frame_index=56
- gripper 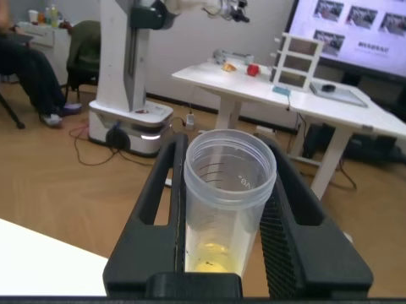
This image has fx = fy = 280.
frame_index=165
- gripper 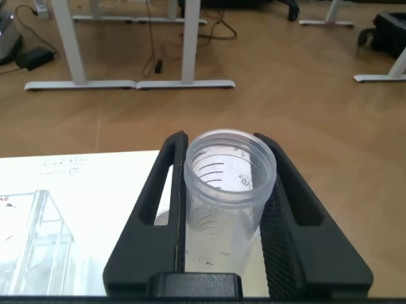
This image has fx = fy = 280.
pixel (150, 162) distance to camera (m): 0.30
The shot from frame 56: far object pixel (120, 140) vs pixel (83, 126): pixel (83, 126)
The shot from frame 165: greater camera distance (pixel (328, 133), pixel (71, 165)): pixel (328, 133)
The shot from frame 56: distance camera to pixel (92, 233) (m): 1.30
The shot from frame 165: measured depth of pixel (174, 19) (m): 2.29
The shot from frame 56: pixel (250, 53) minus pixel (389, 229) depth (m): 1.11
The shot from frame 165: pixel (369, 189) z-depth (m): 1.25
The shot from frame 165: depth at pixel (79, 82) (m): 1.51
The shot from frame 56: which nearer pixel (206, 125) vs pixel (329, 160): pixel (329, 160)
